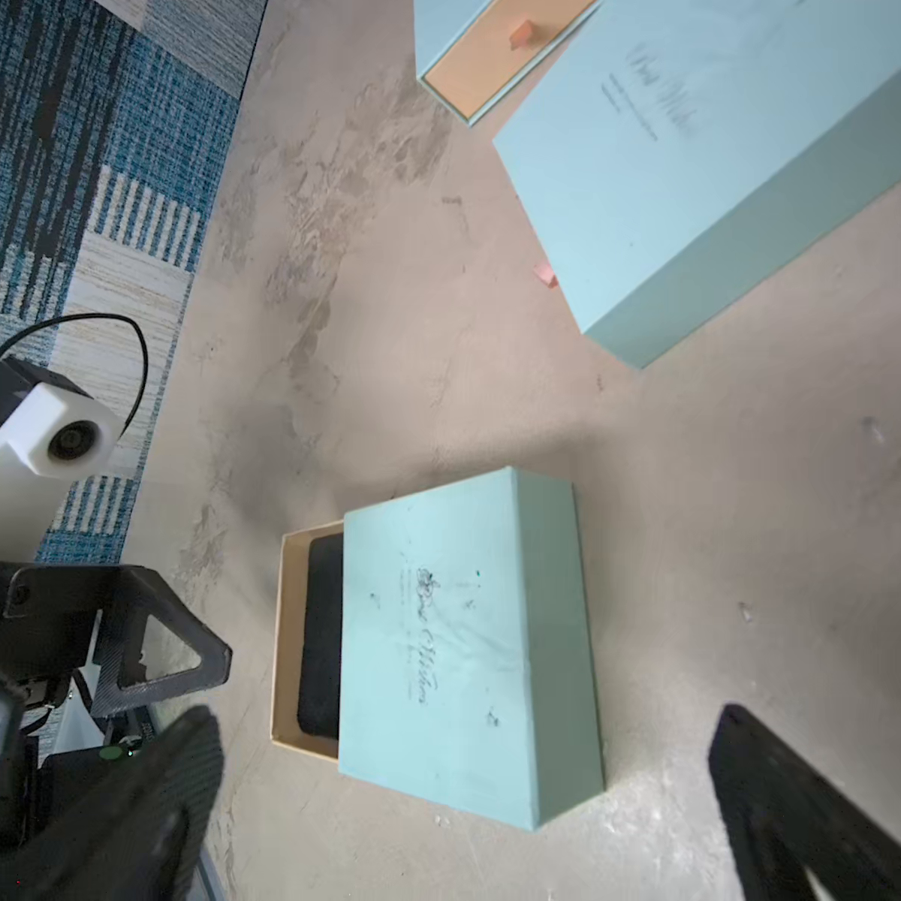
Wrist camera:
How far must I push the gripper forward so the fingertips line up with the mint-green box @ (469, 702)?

About 4.4 cm, forward only.

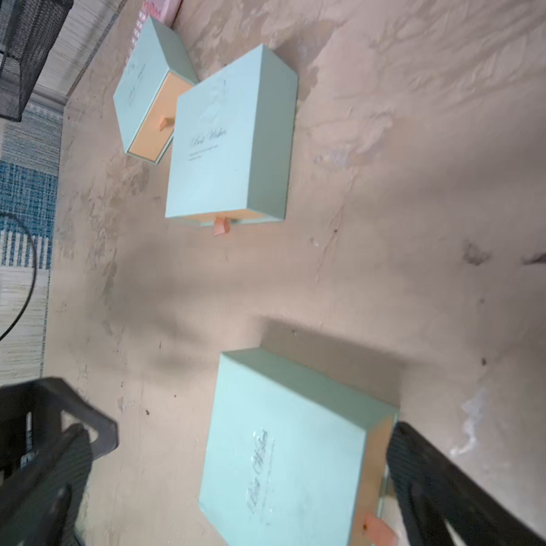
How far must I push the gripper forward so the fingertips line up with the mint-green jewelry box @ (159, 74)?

About 25.7 cm, forward only.

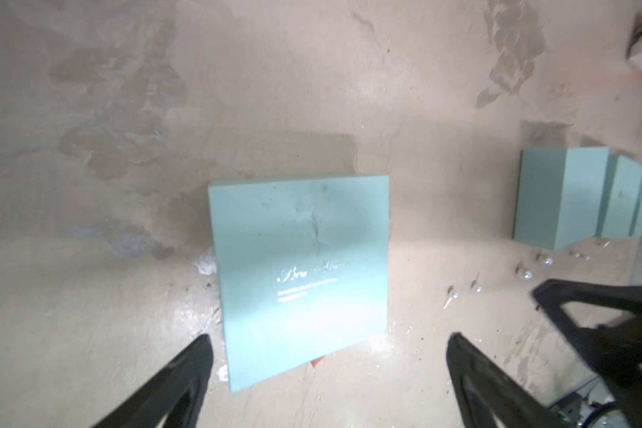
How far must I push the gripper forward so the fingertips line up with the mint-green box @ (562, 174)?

About 14.7 cm, forward only.

